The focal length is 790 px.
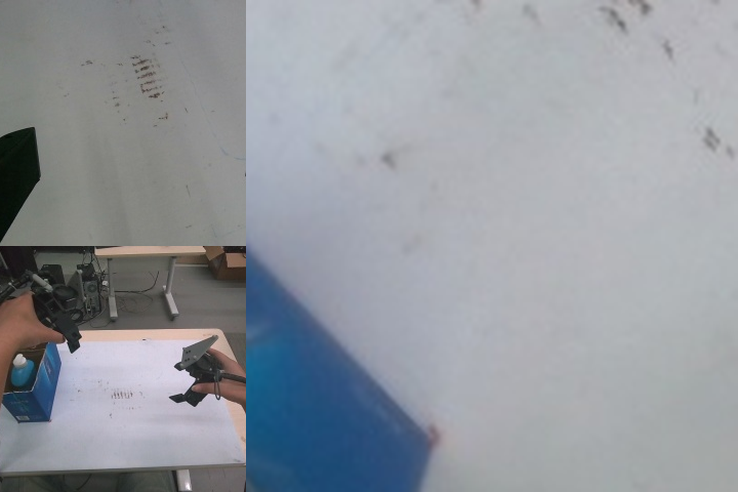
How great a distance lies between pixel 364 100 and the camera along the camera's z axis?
371 millimetres

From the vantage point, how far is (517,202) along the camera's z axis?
375 mm

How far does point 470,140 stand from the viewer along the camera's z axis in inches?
14.67

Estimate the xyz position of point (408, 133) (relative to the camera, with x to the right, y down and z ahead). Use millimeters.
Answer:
(-40, -52, 372)

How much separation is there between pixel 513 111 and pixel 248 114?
12.5 centimetres

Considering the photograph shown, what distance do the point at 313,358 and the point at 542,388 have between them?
4.47 inches

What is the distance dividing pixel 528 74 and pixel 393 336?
0.14m

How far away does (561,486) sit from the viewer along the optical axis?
1.275 feet

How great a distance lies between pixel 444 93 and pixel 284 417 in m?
0.17

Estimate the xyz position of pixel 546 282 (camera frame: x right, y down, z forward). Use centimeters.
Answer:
(2.4, 1.8, 37.9)

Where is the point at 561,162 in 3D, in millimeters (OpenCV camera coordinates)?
(30, -37, 374)

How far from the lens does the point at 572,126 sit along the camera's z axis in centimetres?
37.2

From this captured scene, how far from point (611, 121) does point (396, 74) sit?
10.0 cm

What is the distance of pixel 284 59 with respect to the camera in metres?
0.37

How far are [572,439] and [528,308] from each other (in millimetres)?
68

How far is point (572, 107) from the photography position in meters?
0.37

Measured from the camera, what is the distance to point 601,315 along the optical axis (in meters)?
0.38

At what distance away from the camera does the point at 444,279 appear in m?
0.38
